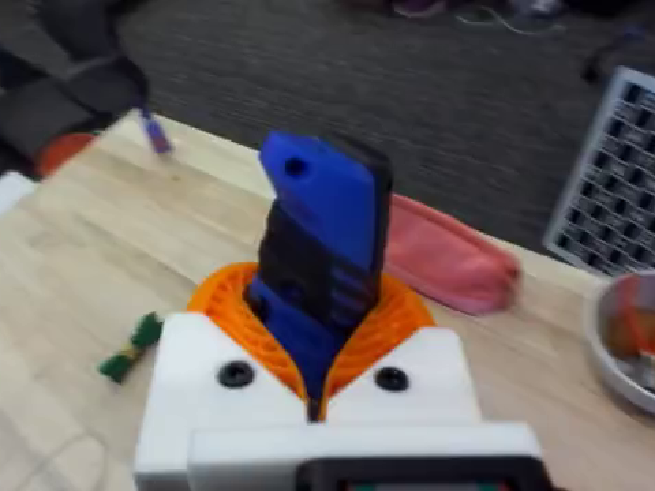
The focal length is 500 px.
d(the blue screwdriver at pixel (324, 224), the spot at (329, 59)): 2.65 metres
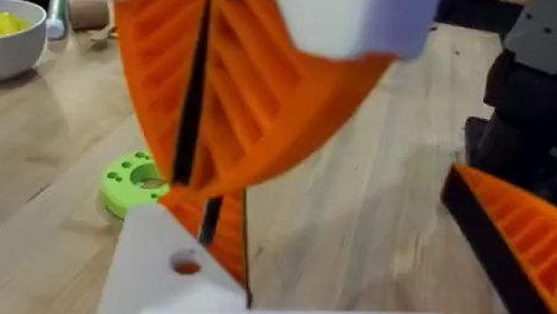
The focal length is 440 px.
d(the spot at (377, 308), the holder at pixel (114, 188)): 0.24 metres
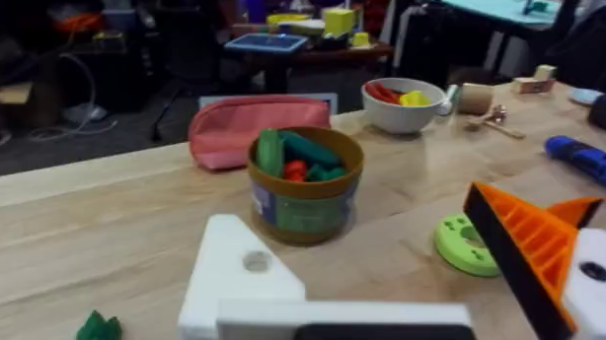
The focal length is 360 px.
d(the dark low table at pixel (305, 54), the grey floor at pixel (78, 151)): 1.74 metres
